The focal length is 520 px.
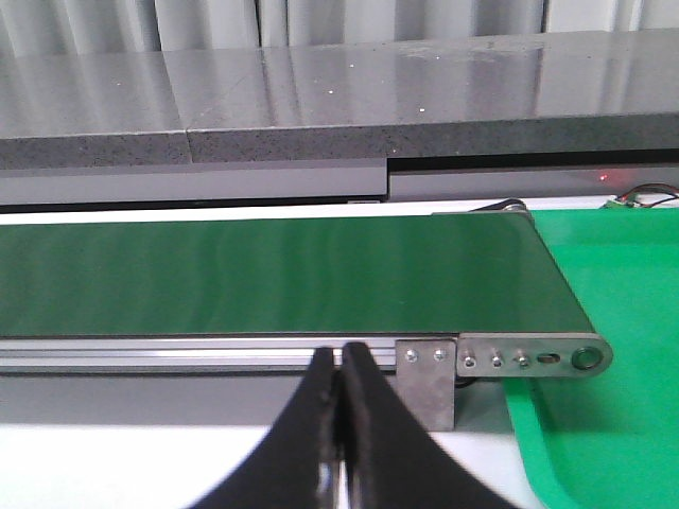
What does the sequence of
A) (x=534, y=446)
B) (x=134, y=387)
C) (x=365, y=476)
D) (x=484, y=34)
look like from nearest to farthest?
(x=365, y=476), (x=534, y=446), (x=134, y=387), (x=484, y=34)

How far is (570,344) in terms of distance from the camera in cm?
28.2

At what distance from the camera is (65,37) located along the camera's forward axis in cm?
114.9

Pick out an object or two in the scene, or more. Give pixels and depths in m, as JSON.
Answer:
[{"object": "green tray", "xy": [606, 285], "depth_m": 0.438}]

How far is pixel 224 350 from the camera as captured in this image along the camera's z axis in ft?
0.99

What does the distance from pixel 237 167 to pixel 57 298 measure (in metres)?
0.30

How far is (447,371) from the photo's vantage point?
0.30 m

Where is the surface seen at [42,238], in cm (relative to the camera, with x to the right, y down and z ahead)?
(-23.7, -0.3, 42.5)

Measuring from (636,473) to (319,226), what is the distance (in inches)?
10.20

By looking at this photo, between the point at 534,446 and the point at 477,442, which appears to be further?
the point at 477,442

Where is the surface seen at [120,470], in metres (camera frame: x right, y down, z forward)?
(-0.126, 0.133, 0.308)

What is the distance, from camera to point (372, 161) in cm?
59.9

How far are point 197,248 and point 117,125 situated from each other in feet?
0.97

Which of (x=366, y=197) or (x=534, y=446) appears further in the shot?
(x=366, y=197)

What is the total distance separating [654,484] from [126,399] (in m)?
0.32

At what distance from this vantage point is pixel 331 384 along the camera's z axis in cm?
9.3

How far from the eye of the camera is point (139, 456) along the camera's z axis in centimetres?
31.5

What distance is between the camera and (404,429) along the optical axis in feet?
0.26
